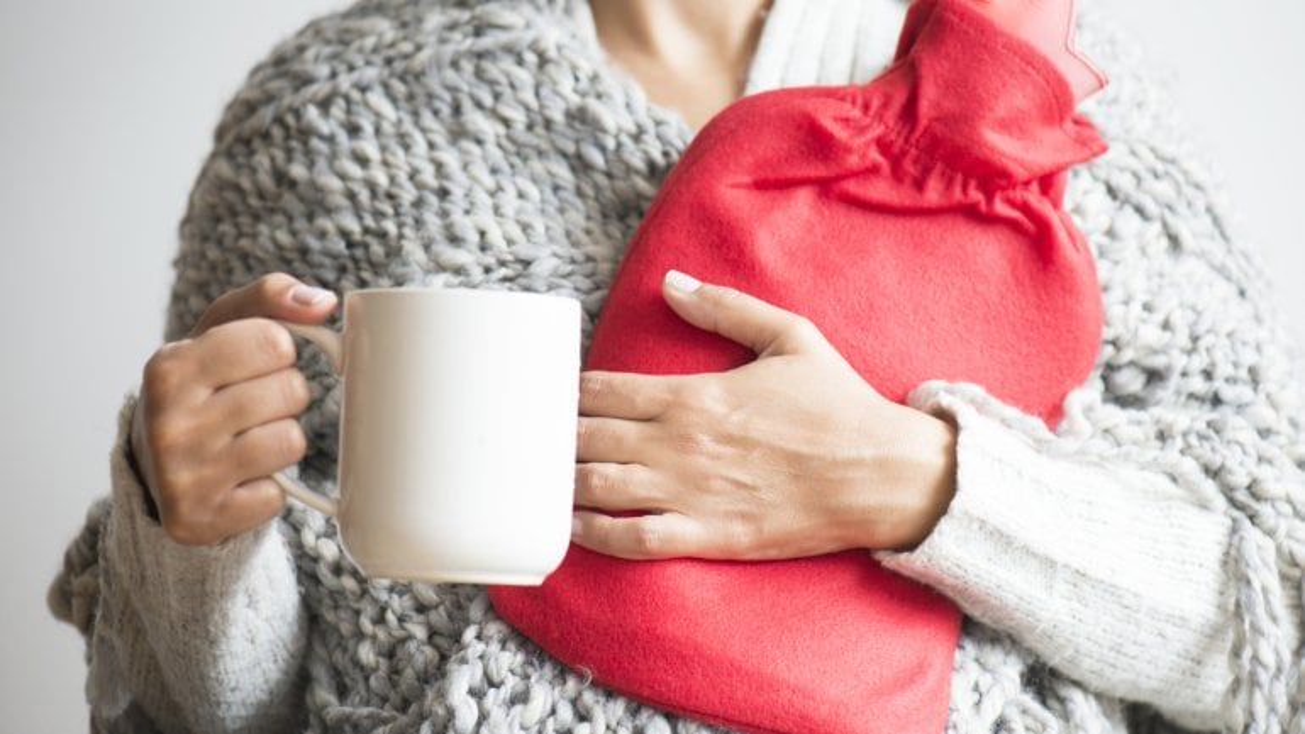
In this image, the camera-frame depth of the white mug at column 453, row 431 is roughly 30.4 in.
